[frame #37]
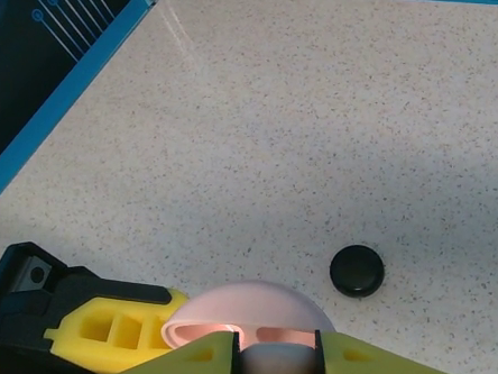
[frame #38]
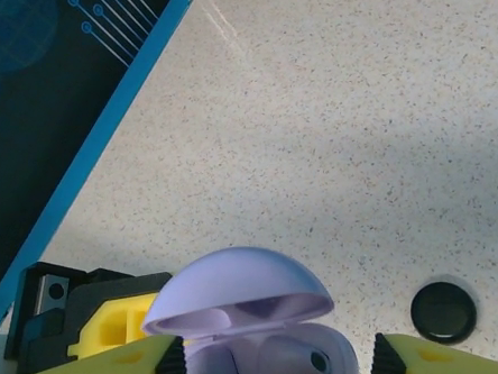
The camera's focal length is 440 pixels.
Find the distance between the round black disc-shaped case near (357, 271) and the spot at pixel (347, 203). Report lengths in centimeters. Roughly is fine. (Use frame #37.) 8
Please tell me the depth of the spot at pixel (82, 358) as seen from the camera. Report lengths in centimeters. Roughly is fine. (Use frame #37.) 13
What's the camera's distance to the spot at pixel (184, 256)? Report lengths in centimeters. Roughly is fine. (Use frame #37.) 48
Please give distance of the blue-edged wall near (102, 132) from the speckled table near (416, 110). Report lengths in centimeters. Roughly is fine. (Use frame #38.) 50
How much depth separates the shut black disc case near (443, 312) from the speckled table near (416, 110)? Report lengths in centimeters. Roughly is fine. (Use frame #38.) 12
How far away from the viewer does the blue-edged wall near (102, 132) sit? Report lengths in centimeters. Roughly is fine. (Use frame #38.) 73
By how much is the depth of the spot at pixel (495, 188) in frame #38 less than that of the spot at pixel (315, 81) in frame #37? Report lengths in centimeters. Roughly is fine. 19
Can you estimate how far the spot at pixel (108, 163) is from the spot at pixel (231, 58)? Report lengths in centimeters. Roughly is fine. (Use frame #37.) 23
